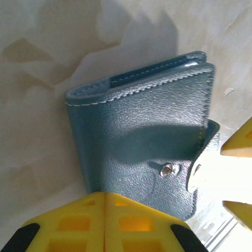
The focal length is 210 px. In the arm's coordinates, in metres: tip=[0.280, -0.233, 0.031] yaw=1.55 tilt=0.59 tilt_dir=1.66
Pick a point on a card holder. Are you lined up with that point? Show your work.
Card holder: pixel (143, 131)
Spot straight below the gripper: (86, 183)
Gap right in the picture ≈ 0.018 m
Gap up in the picture ≈ 0.031 m
Picture right, in the arm's axes = (cos(yaw), sin(yaw)) = (cos(1.55), sin(1.55)) = (0.021, 1.000)
Picture up, in the arm's axes = (-sin(yaw), cos(yaw)) = (-1.000, 0.021)
Move = gap right × picture right + gap up × picture up = 0.018 × (0.021, 1.000) + 0.031 × (-1.000, 0.021) = (-0.031, 0.019) m
New position = tip + move = (0.280, -0.233) + (-0.031, 0.019) = (0.249, -0.214) m
Length of the move = √((-0.031)² + 0.019²) = 0.036 m
Lined up (within 0.02 m)? 0.036 ≥ 0.02, so no
